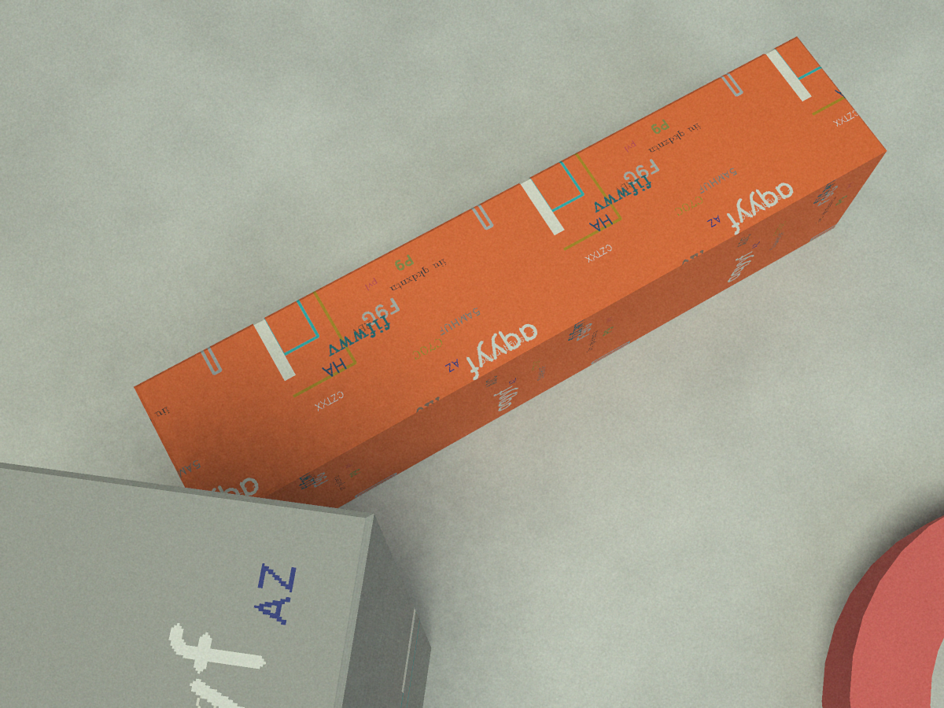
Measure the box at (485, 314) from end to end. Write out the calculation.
Physical span ≈ 19.6 cm
Opposite edges: (179, 477), (860, 117)
Span in pixels = sqrt((860 - 179)^2 + (477 - 117)^2) = 770 px
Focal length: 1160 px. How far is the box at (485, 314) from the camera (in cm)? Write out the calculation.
Distance = focal length * physical span / span in pixels = 1160 * 19.6 / 770 = 29.5 cm
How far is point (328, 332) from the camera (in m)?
0.29
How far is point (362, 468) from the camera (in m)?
0.30
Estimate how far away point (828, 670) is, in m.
0.30
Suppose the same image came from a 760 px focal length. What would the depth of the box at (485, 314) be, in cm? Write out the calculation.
Distance = focal length * physical span / span in pixels = 760 * 19.6 / 770 = 19.3 cm
